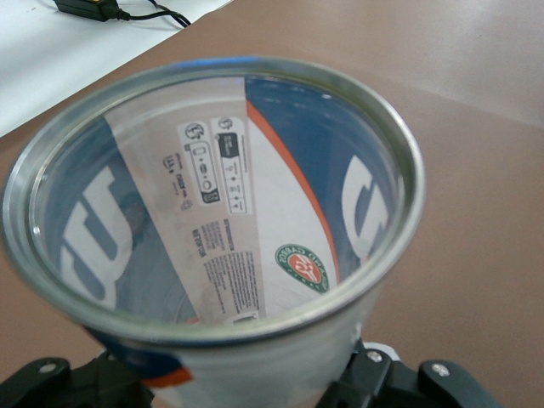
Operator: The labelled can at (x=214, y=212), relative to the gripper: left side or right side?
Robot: left
